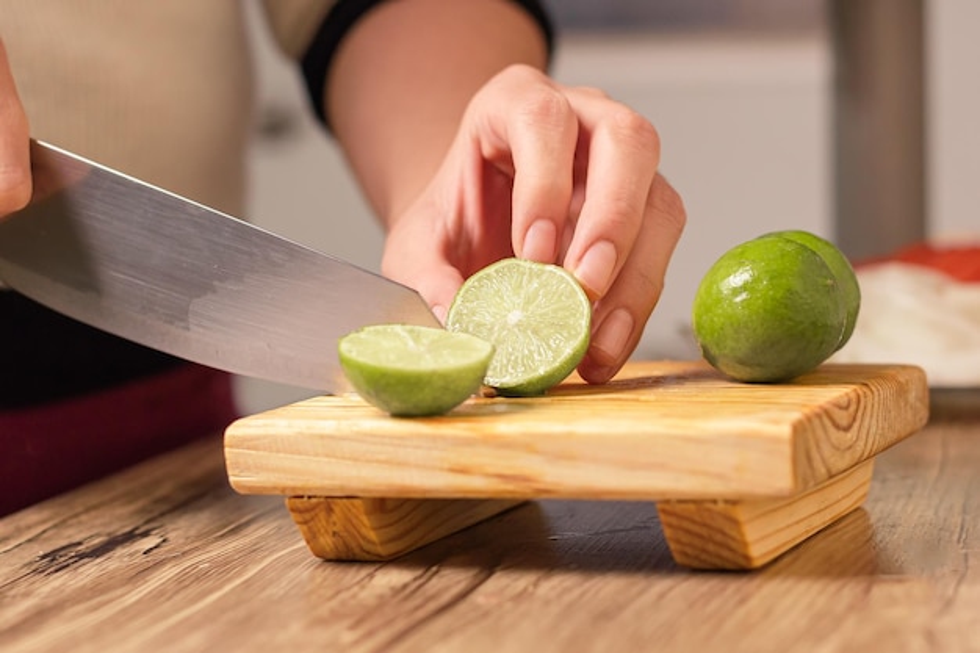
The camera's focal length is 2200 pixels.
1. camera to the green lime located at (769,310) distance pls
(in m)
0.771
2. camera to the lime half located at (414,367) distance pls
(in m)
0.711
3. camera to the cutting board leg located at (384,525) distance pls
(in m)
0.726
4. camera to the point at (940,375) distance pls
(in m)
0.972
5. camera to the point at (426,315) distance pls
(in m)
0.805
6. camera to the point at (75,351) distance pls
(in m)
0.960
